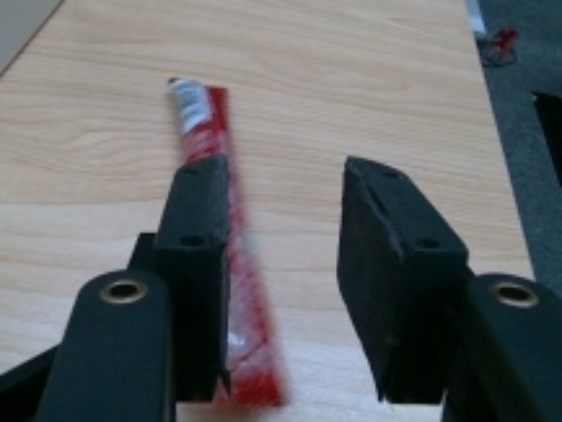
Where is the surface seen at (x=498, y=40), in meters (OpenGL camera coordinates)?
(0.604, 0.479, -1.594)

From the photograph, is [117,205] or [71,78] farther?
[71,78]

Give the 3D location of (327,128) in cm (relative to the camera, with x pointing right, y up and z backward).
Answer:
(2.0, 3.6, -24.5)

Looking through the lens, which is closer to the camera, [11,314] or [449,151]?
[11,314]

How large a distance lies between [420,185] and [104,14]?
17.5 centimetres

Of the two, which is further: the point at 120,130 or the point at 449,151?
the point at 449,151

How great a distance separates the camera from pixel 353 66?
278 mm

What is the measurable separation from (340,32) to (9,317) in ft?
0.702

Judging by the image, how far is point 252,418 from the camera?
0.160 metres

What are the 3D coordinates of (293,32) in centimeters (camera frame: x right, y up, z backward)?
(0.6, 9.3, -28.9)

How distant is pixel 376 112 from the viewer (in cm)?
25.8

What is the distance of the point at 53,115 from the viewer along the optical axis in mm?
222

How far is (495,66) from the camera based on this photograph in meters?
1.550

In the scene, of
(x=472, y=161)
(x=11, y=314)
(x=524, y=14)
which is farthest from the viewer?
(x=524, y=14)

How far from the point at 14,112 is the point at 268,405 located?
0.153m

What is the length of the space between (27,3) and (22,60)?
0.084ft

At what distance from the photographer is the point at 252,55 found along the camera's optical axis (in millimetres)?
271

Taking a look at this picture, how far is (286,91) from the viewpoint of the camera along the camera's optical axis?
0.841ft

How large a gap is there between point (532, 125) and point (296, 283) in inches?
53.71

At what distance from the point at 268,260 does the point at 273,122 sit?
71mm

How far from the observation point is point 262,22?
11.48 inches

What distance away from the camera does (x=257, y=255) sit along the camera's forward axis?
0.196 m

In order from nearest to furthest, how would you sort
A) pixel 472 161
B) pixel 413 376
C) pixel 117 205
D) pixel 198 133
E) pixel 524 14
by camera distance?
pixel 413 376, pixel 117 205, pixel 198 133, pixel 472 161, pixel 524 14
